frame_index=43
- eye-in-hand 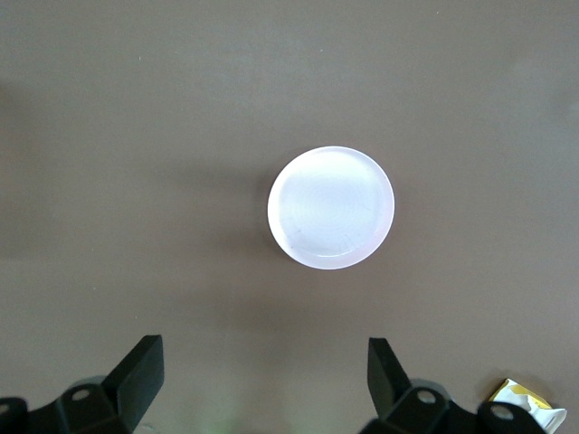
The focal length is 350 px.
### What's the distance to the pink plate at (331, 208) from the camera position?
It's about 52.4 cm away.

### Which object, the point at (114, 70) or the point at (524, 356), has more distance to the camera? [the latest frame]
The farther one is the point at (524, 356).

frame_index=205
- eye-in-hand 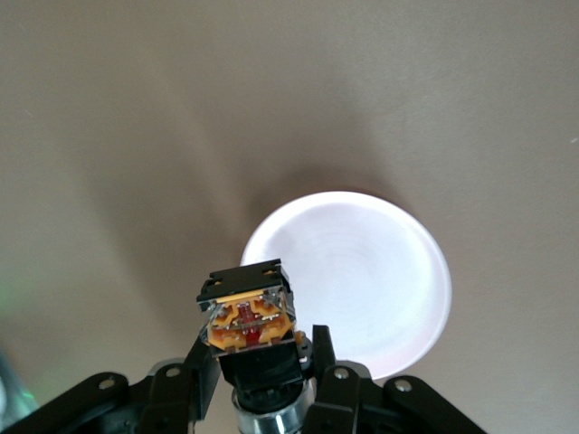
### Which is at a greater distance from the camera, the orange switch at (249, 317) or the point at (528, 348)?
That's the point at (528, 348).

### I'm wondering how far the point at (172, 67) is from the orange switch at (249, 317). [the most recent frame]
I get 26.4 cm.

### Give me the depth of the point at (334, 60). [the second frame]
Somewhere near 28.1 cm.

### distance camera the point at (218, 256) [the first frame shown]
It's roughly 54.1 cm from the lens.

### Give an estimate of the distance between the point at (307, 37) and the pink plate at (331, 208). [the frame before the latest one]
approx 23.6 cm

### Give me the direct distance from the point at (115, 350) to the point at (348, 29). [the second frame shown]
About 42.0 cm apart.

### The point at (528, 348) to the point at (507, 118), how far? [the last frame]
roughly 20.3 cm

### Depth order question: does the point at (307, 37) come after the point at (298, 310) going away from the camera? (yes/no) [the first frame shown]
No

